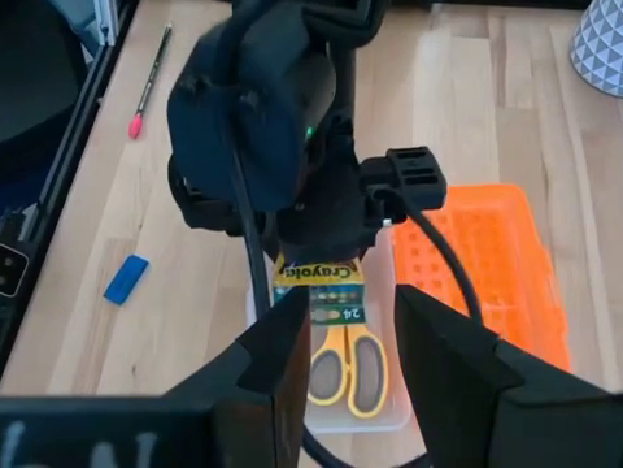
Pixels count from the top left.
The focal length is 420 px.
1. Do the gripper's fingertips sit within 80 cm of the orange lid at x=484, y=221, measured in a straight line?
Options: Yes | No
Yes
2. If the robot picked up the yellow-handled scissors at x=348, y=356, which horizontal direction would it need to carry it to reach the orange lid at x=484, y=221?
Options: left | right
right
3. Relative to the orange lid at x=484, y=221, is the yellow-handled scissors at x=348, y=356 up or down in the image?
Options: down | up
down
